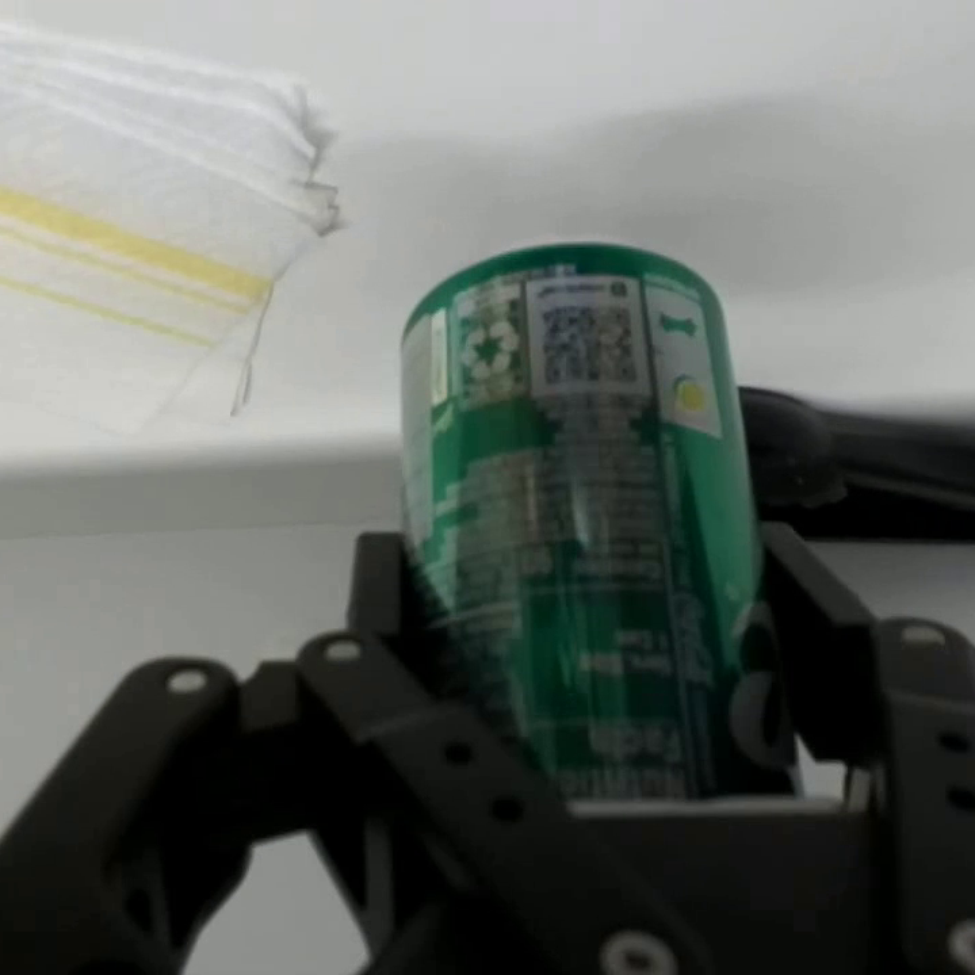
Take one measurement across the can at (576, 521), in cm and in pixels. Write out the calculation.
True size ~ 5.2 cm
Edge pixels: (404, 524), (756, 519)
Size in the image = sqrt((756 - 404)**2 + (524 - 519)**2) = 352 px
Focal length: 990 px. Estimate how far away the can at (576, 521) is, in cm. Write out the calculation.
Depth = focal length * true size / size in the image = 990 * 5.2 / 352 = 14.6 cm
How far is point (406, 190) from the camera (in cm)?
23.4
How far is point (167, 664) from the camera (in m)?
0.119
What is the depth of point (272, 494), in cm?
41.3
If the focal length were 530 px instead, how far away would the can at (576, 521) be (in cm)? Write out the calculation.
Depth = focal length * true size / size in the image = 530 * 5.2 / 352 = 7.8 cm
